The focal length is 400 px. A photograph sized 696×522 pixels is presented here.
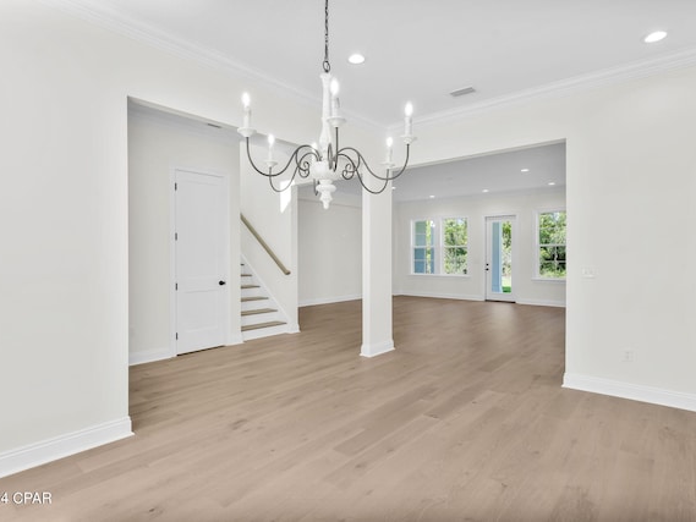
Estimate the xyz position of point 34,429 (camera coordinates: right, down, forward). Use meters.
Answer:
(-1.90, 1.03, 2.46)

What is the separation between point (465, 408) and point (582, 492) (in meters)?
1.20

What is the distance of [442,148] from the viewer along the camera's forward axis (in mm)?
4650

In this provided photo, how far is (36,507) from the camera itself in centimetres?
204

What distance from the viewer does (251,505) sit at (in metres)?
2.04

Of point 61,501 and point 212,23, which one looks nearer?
point 61,501

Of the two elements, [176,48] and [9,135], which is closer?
[9,135]

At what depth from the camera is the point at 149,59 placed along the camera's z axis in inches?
116

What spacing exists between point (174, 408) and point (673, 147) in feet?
15.4

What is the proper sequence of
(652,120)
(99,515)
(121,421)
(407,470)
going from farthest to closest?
(652,120) > (121,421) > (407,470) > (99,515)

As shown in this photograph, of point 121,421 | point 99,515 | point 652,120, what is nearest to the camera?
point 99,515

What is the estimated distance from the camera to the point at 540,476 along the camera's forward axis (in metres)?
2.27

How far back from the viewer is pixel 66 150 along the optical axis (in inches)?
102

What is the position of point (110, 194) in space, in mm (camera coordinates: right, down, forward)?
(-1628, -453, 2775)

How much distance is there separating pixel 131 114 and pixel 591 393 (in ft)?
18.3

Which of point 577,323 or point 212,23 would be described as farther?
point 577,323

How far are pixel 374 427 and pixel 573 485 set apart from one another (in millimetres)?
1295

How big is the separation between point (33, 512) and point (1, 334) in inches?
39.4

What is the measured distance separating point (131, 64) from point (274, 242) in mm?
4188

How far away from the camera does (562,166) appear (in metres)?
7.16

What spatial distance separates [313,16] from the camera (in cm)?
274

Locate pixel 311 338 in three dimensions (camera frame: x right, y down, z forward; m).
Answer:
(-0.55, 1.17, 6.09)

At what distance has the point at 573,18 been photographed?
2.76 metres
